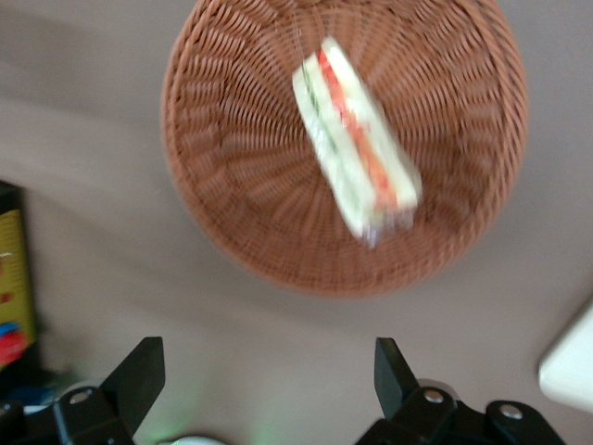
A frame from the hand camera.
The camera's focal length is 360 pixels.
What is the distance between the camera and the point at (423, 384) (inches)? 18.1in.
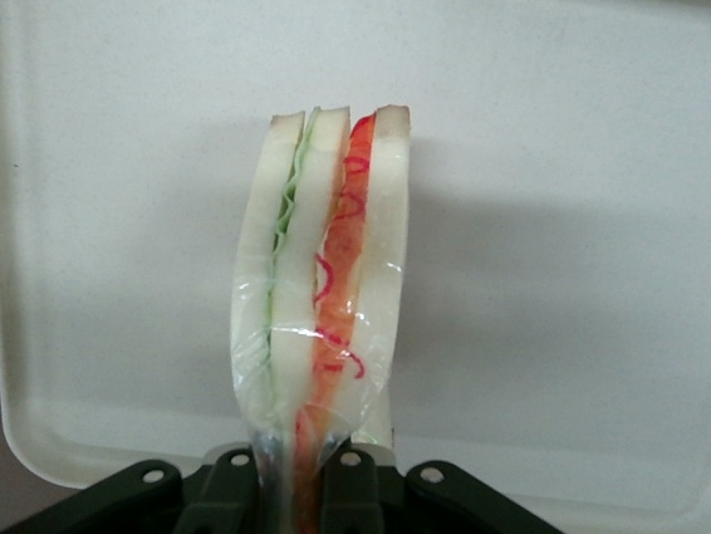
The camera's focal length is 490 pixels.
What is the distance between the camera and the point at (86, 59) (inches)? 7.8in.
